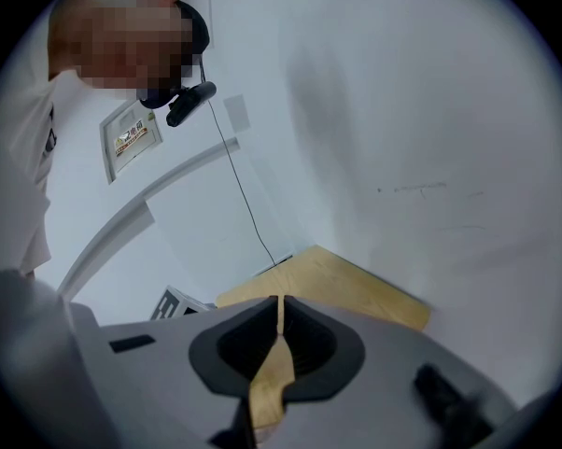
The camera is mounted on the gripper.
Relative to the camera, pixel 239,210 is deeper than pixel 362,171 by 0.55 meters.
Relative to the camera, pixel 255,272 is deeper than pixel 362,195 by 0.59 meters.
Relative to the camera, pixel 373,289 is deeper than pixel 358,106 by 0.15 meters.
From the lens, pixel 347,108 is about 0.22 meters away.
A straight line from pixel 362,171 to pixel 362,195 would be 0.06 meters long.
The Euclidean distance from pixel 239,210 to pixel 255,272 measures 0.42 meters.
